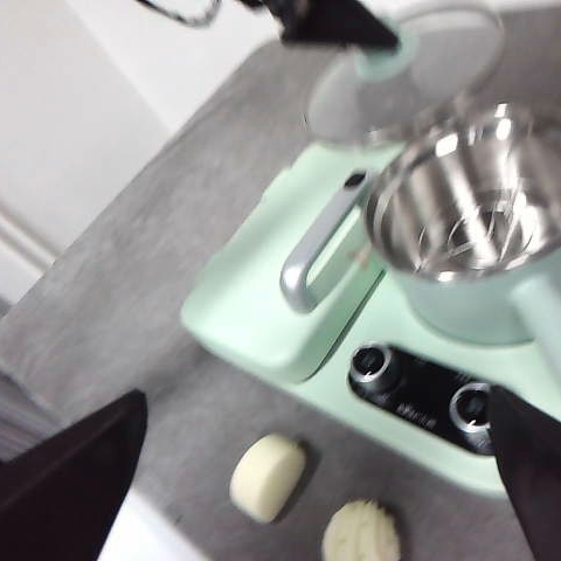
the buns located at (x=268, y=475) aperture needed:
0.051 metres
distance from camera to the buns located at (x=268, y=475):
0.410 metres
